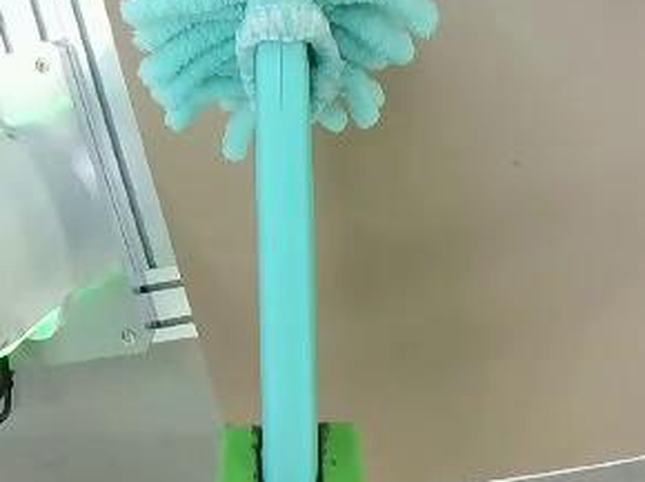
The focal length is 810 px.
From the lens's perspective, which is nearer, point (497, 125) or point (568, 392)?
point (497, 125)

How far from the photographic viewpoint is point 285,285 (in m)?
0.131

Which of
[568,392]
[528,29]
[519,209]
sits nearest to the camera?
[528,29]

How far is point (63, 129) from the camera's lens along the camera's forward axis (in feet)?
1.787

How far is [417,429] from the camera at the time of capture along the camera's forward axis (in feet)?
1.460

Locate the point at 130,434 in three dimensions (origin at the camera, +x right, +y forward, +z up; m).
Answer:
(-0.352, 1.429, -0.360)

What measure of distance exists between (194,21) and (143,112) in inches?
10.49

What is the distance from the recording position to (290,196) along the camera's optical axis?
13.4 centimetres

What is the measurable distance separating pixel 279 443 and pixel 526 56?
0.290 m

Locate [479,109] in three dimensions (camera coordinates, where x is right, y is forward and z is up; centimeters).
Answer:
(7.6, 38.1, 6.3)

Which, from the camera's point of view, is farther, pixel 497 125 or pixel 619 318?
pixel 619 318

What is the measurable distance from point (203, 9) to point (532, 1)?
263 millimetres

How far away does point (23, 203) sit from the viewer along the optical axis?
48.7 cm

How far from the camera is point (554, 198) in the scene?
15.43 inches

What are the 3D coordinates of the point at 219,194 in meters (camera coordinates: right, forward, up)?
(-0.053, 0.409, 0.024)

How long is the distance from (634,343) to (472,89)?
0.542 ft

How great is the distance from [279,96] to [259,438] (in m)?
0.059

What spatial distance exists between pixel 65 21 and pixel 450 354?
0.341 metres

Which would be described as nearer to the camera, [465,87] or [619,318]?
[465,87]

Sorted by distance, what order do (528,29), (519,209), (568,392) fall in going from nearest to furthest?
(528,29)
(519,209)
(568,392)

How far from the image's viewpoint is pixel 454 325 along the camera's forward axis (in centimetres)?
42.1

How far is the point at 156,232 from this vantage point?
572 millimetres

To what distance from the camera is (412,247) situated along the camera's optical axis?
40.8cm
